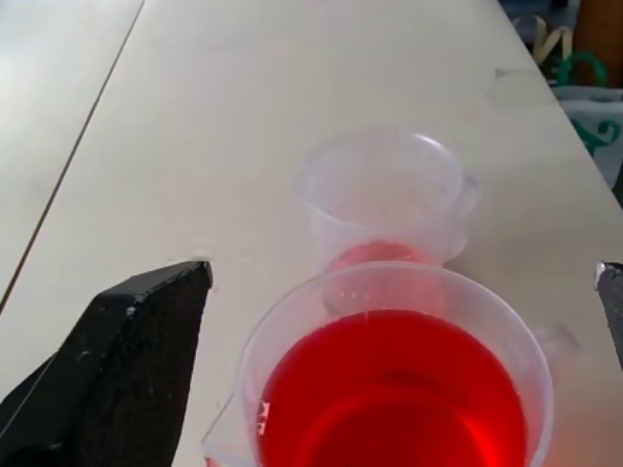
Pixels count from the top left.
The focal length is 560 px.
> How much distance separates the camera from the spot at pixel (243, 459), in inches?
6.4in.
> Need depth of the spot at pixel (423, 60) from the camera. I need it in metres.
0.499m.
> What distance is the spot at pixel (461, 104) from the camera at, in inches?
17.6in.
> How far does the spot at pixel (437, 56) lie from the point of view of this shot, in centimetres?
50.4cm.
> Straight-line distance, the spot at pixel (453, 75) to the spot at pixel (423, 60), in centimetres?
3.6cm.
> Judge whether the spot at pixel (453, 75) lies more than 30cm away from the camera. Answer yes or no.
Yes.
